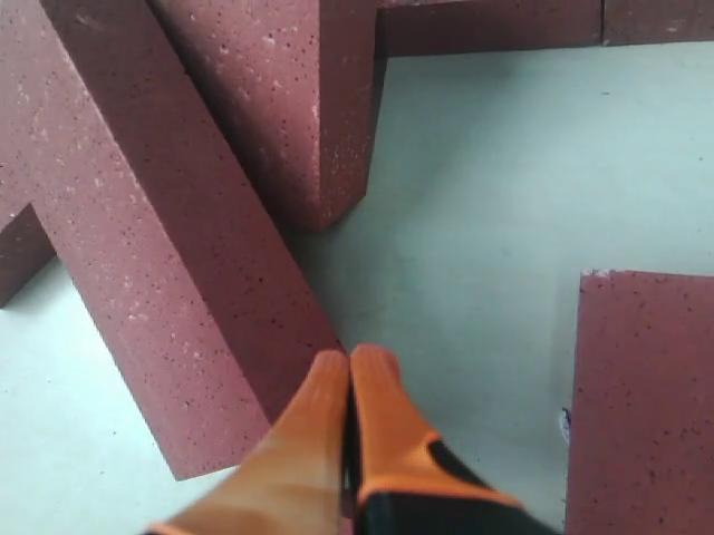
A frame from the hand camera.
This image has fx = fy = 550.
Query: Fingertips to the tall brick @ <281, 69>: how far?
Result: approx. 15.5 cm
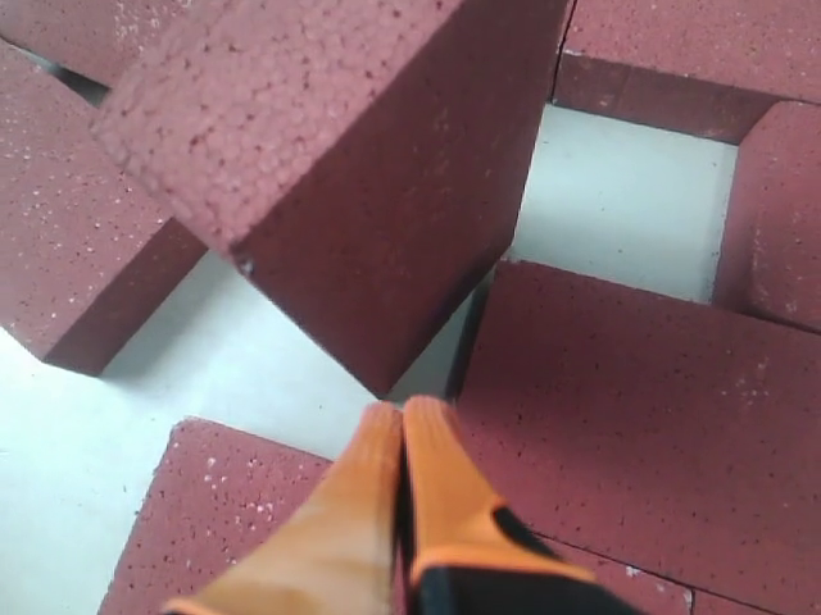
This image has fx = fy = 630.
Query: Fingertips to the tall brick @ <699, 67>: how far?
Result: approx. 29.8 cm
